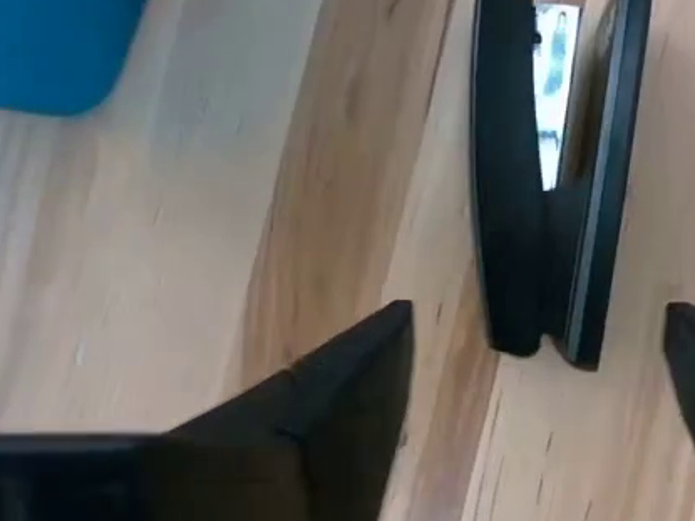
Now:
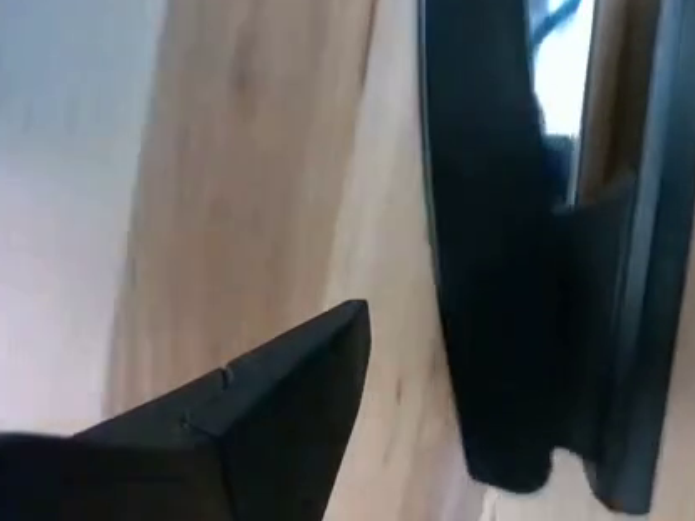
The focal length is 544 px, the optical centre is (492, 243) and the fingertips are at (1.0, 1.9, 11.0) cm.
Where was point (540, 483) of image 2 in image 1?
[532, 352]
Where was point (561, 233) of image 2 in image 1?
[547, 202]
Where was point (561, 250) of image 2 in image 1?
[550, 214]
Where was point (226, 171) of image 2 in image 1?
[337, 163]
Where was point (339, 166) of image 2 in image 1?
[410, 163]
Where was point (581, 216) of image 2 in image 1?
[560, 192]
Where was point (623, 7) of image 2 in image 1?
[589, 74]
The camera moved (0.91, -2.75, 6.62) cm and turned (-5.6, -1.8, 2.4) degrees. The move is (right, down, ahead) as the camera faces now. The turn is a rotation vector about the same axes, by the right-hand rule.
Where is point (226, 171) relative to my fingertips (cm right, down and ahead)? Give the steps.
Match in image 1: (337, 163)
Lens distortion: small
Corrected for the turn = (337, 163) rotated by (5.6, 1.8, -2.4) degrees = (348, 115)
Disparity in x = 348 - 226 = 122 px
Pixels from centre = 348 - 492 = -144 px
Depth = (focal length · move right - pixels from centre · move ahead) / disparity = (544 · 0.91 - (-144) · 6.62) / 122 = (495.04 - (-953.28)) / 122 = 1448.32 / 122 = 11.9 cm
Right of the camera = (x - centre x) · depth / focal length = (226 - 492) · 11.9 / 544 = -5.8 cm
Down from the camera = (y - centre y) · depth / focal length = (171 - 243) · 11.9 / 544 = -1.6 cm
Offset = (right, down, depth) - fingertips = (-5.8, -1.6, 11.9) - (1.0, 1.9, 11.0) = (-6.8, -3.5, 0.9) cm
Would the fingertips close on that exact spot? no
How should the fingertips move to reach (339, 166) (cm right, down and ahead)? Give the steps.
Match in image 1: (410, 163)
Lens distortion: small
Corrected for the turn = (410, 163) rotated by (5.6, 1.8, -2.4) degrees = (422, 111)
Disparity in x = 422 - 339 = 83 px
Pixels from centre = 422 - 492 = -70 px
Depth = (focal length · move right - pixels from centre · move ahead) / disparity = (544 · 0.91 - (-70) · 6.62) / 83 = (495.04 - (-463.4)) / 83 = 958.44 / 83 = 11.5 cm
Right of the camera = (x - centre x) · depth / focal length = (339 - 492) · 11.5 / 544 = -3.2 cm
Down from the camera = (y - centre y) · depth / focal length = (166 - 243) · 11.5 / 544 = -1.6 cm
Offset = (right, down, depth) - fingertips = (-3.2, -1.6, 11.5) - (1.0, 1.9, 11.0) = (-4.2, -3.5, 0.5) cm
Would the fingertips close on that exact spot? no
